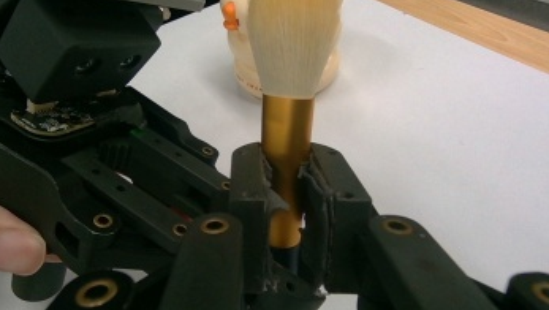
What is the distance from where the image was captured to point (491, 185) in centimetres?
24.7

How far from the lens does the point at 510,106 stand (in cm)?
29.5

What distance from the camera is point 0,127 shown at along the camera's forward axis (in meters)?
0.103

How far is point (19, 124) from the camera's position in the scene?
0.105 meters

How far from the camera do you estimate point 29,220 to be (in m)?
0.100

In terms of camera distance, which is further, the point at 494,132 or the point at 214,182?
the point at 494,132

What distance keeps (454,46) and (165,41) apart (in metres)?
0.327

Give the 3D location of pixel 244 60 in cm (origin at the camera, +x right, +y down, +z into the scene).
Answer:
(-2.7, -8.3, 30.4)

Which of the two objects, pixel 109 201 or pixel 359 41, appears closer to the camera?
pixel 109 201

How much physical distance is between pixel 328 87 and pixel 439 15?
0.711 ft

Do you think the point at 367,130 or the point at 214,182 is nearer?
the point at 214,182

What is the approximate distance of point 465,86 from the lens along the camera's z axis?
31.7 cm

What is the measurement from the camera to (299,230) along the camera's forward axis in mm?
90

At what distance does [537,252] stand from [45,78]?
0.876 ft

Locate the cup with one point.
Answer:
(247, 56)

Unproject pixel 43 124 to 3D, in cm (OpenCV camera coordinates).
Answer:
(-7.7, -1.0, 10.9)

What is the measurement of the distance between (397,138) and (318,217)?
22.7 centimetres

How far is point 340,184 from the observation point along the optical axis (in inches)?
3.04
